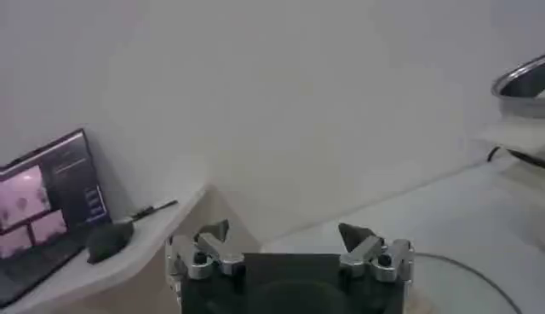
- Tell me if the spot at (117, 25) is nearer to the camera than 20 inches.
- no
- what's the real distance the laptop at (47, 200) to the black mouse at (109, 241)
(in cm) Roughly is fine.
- 40 centimeters
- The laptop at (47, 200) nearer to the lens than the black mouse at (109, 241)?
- no
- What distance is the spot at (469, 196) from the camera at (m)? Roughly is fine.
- 0.53 meters
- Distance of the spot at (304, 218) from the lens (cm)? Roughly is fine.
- 71 centimeters
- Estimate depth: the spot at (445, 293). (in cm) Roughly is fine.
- 37 centimeters
